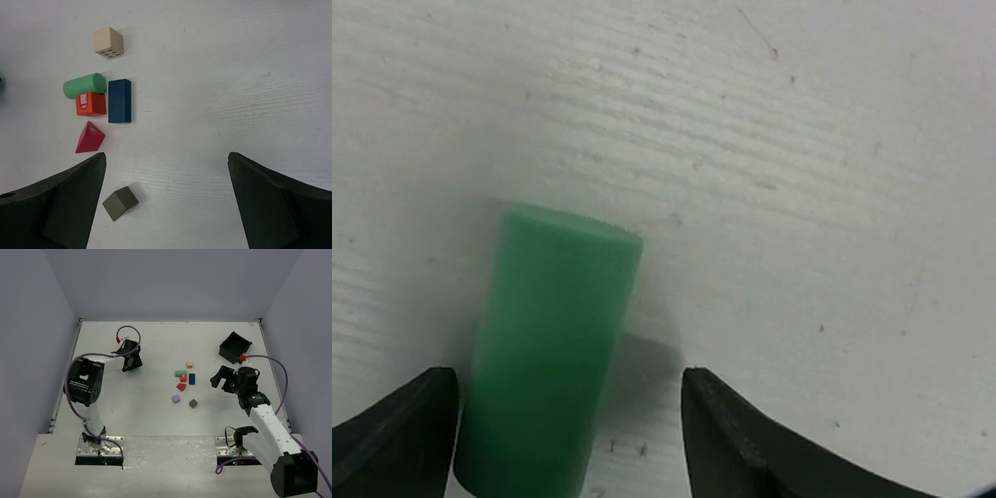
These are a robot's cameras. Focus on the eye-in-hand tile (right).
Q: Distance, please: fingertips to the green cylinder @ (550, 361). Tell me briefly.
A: About 2.6 cm from the green cylinder @ (550, 361).
